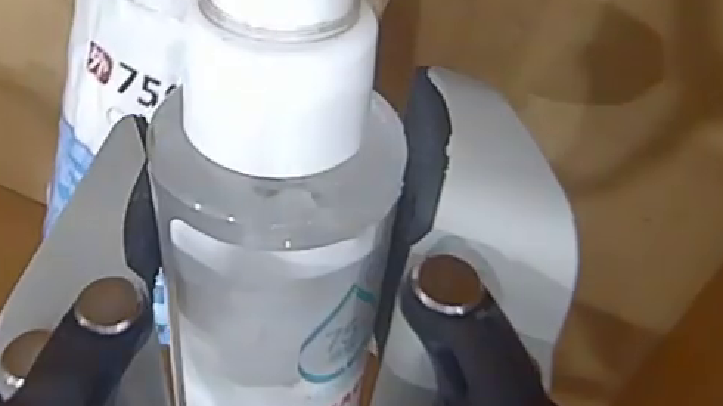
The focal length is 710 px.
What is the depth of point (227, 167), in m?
0.093
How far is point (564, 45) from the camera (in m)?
0.163
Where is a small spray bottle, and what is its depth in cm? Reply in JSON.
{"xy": [275, 152], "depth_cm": 9.0}
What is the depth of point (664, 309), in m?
0.185
